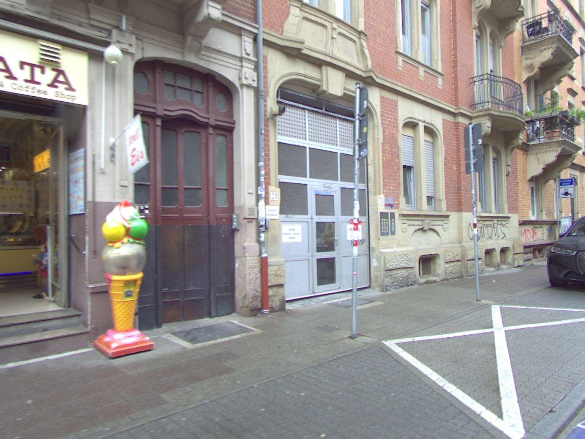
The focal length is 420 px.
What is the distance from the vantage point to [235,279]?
21.8ft

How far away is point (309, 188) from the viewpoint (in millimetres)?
8051

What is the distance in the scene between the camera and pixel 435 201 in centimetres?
1168

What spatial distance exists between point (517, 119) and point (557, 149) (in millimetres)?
3542

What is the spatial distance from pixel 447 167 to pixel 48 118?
979 centimetres

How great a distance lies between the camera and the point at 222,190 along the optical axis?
7078 mm

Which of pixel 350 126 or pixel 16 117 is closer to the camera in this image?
pixel 16 117

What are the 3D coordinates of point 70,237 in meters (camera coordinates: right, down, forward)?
(-2.84, 0.22, 5.16)

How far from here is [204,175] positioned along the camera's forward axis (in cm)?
632

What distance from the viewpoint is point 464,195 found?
39.8 feet

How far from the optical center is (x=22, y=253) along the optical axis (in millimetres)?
6729

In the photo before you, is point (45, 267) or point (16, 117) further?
point (45, 267)

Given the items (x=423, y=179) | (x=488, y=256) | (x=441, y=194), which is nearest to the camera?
(x=423, y=179)

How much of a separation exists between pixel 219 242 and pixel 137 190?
152 cm

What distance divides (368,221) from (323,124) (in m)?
2.33

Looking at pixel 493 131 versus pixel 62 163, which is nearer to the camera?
pixel 62 163

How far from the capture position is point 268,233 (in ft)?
22.8

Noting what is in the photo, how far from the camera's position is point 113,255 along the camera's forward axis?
176 inches

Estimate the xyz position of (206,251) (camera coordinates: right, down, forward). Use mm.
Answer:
(-1313, 464, 6322)

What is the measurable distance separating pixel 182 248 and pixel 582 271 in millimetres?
8594

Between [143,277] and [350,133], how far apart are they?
6.10 m

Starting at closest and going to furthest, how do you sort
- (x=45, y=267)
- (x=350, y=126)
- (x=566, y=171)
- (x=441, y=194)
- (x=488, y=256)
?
(x=45, y=267) → (x=350, y=126) → (x=441, y=194) → (x=488, y=256) → (x=566, y=171)

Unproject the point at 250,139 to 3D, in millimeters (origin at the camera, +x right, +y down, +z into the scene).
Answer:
(-676, -1219, 6721)
